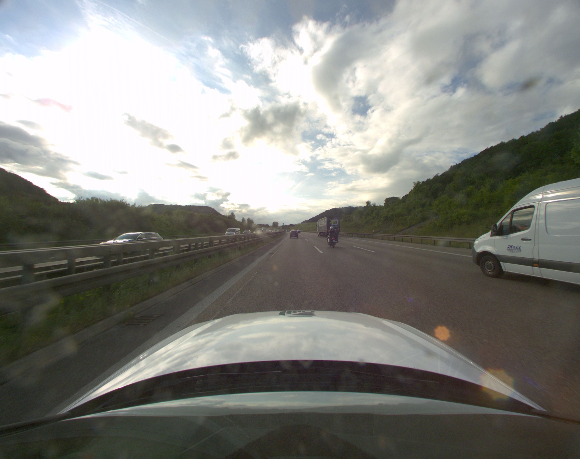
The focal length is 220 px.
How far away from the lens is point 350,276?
7054 millimetres

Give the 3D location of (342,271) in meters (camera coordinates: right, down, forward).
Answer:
(1.74, 1.54, 7.76)

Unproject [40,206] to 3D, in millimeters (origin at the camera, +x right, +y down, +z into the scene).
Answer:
(-26584, -2193, 22731)

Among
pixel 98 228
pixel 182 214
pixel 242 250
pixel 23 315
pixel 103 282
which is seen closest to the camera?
pixel 23 315

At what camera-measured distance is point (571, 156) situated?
20909mm

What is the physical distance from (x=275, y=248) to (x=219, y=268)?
1018cm

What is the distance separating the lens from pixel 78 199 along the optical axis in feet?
105

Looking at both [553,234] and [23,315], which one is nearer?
[23,315]

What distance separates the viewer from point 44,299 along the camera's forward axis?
3.01 metres

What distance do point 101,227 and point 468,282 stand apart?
38326 millimetres

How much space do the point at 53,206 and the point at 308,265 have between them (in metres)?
30.6

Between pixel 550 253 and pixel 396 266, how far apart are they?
4.16 m

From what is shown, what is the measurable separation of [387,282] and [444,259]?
20.0 feet

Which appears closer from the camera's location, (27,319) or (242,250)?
(27,319)

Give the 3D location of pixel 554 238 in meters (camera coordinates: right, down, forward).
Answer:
(5.98, 0.23, 4.99)

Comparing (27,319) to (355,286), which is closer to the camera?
(27,319)

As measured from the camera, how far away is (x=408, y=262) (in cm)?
966

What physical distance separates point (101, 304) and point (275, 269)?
5.58 meters

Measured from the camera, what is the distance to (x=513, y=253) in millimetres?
6018

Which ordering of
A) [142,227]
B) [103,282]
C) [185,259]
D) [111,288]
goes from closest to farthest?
1. [103,282]
2. [111,288]
3. [185,259]
4. [142,227]

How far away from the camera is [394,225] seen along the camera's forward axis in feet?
137

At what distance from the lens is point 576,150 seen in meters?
19.9

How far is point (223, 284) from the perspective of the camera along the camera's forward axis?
6.18 metres
